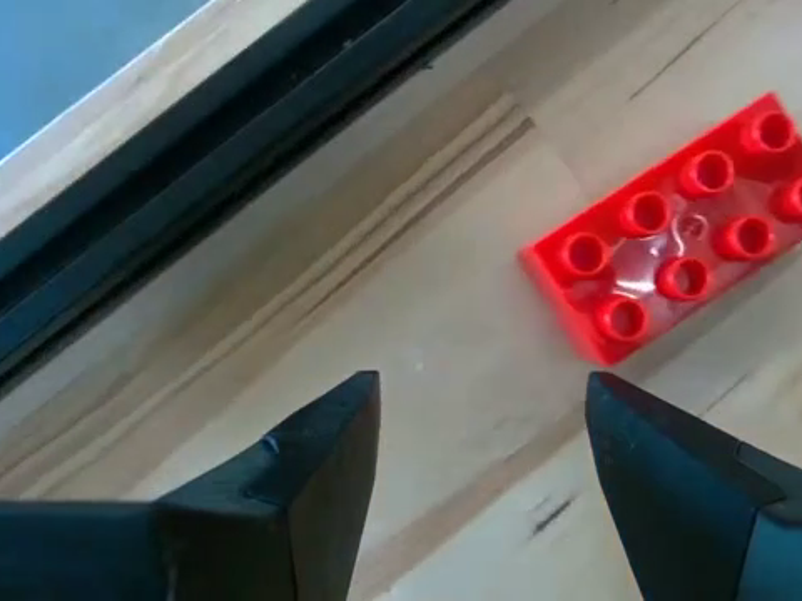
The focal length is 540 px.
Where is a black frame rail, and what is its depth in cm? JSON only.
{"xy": [211, 152], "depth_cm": 11.4}
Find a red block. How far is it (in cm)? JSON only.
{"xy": [660, 247], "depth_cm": 11.3}
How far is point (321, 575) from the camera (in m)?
0.07
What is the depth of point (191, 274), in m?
0.13
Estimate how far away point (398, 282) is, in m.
0.13
